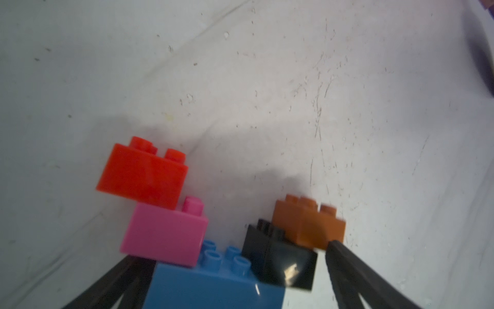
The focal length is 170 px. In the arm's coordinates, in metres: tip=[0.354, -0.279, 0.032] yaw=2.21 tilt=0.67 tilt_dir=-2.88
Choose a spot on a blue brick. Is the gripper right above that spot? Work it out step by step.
Blue brick: at (220, 283)
Where the gripper would land: (235, 238)
Error right in the picture ≈ -0.014 m
Error up in the picture ≈ -0.009 m
Picture right, in the arm's axes = (cos(yaw), sin(yaw)) = (cos(2.21), sin(2.21)) = (-0.597, 0.803)
Picture up, in the arm's axes = (-sin(yaw), cos(yaw)) = (-0.803, -0.597)
Move = error right × picture right + error up × picture up = -0.014 × (-0.597, 0.803) + (-0.009) × (-0.803, -0.597) = (0.016, -0.006) m
New position = tip + move = (0.354, -0.279) + (0.016, -0.006) = (0.370, -0.285) m
Length of the move = √(0.016² + (-0.006)²) = 0.017 m
Lined up (within 0.02 m)? 0.017 < 0.02, so yes
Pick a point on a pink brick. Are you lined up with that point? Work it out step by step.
Pink brick: at (165, 233)
Where the gripper would land: (235, 238)
Error right in the picture ≈ -0.039 m
Error up in the picture ≈ 0.013 m
Picture right, in the arm's axes = (cos(yaw), sin(yaw)) = (cos(2.21), sin(2.21)) = (-0.597, 0.803)
Picture up, in the arm's axes = (-sin(yaw), cos(yaw)) = (-0.803, -0.597)
Move = error right × picture right + error up × picture up = -0.039 × (-0.597, 0.803) + 0.013 × (-0.803, -0.597) = (0.013, -0.039) m
New position = tip + move = (0.354, -0.279) + (0.013, -0.039) = (0.367, -0.318) m
Length of the move = √(0.013² + (-0.039)²) = 0.041 m
Lined up (within 0.02 m)? 0.041 ≥ 0.02, so no
